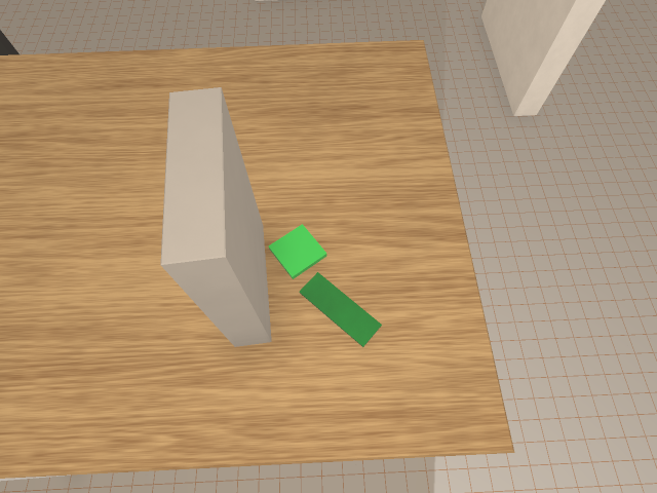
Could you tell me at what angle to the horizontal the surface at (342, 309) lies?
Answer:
Around 0 degrees
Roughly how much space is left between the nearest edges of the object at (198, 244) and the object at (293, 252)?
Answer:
Around 5 millimetres
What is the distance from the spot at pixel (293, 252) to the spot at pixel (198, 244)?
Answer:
Around 227 millimetres
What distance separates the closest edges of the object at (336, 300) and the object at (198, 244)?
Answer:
Around 34 millimetres
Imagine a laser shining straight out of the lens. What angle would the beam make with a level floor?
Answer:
Around 63 degrees
